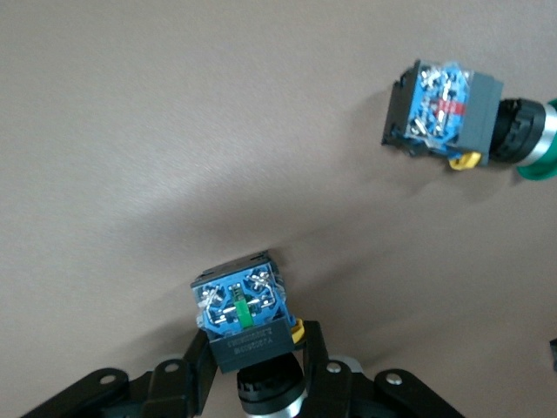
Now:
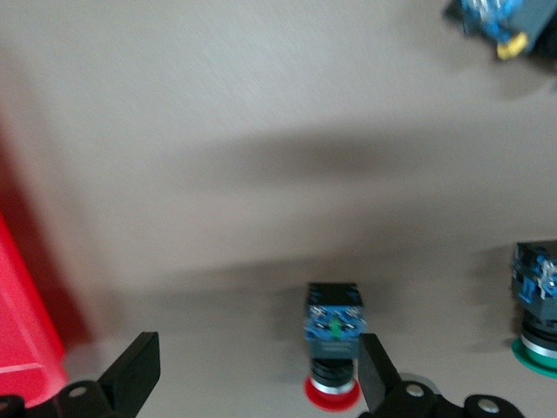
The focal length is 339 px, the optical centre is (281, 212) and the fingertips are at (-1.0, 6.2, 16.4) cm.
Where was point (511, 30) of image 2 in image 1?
[461, 149]
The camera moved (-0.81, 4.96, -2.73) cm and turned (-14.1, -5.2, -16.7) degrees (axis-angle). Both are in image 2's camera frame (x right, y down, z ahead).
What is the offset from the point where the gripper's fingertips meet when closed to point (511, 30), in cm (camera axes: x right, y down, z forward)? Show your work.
Same point in image 1: (461, 149)
Lens distortion: small
Corrected for the turn = (461, 149) rotated by (14.1, 5.2, 16.7) degrees = (540, 120)
Parallax in y = 120 - 30 = 90 px
Pixels from centre = 120 - 212 = -92 px
Depth = (focal length × move down - pixels from centre × move ahead) / parallax = (339 × 4.96 - (-92) × (-2.73)) / 90 = (1681.44 - 251.16) / 90 = 1430.28 / 90 = 15.9 cm
Right of the camera ≈ 10.9 cm
Down from the camera ≈ -8.7 cm
From the fingertips = (right, down, depth) - fingertips = (10.9, -8.7, 15.9) - (-1.0, 6.2, 16.4) = (11.9, -14.9, -0.5) cm
Would closing now pinch that exact spot? no
